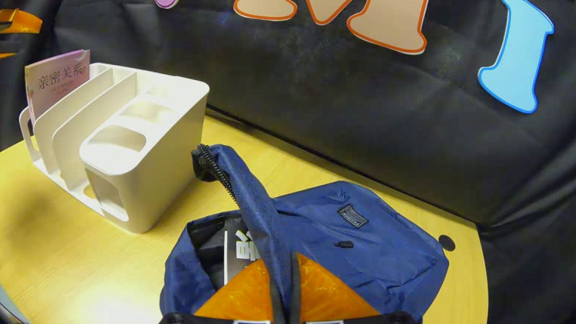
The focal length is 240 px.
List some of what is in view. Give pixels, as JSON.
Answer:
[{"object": "schoolbag", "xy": [360, 237]}]

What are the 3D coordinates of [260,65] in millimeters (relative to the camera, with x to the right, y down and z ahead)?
(-57, -228, 455)

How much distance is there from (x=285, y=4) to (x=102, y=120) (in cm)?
41.2

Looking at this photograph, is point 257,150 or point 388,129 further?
point 257,150

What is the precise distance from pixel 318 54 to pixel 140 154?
35.4cm

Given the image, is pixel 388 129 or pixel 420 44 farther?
pixel 388 129

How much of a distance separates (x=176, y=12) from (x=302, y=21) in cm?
31.5

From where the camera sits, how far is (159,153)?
10.92 inches

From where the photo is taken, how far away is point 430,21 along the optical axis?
0.915ft

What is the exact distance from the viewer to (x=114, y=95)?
33.6 cm

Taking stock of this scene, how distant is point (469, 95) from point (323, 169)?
14.80 inches

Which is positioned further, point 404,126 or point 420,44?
point 404,126

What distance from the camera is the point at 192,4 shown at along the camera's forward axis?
384 millimetres

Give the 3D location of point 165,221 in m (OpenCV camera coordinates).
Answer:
(-0.196, 0.110, 0.333)

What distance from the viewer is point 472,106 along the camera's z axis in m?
0.346

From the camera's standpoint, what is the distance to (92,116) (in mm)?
299

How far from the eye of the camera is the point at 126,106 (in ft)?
0.953

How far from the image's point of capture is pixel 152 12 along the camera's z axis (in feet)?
1.353
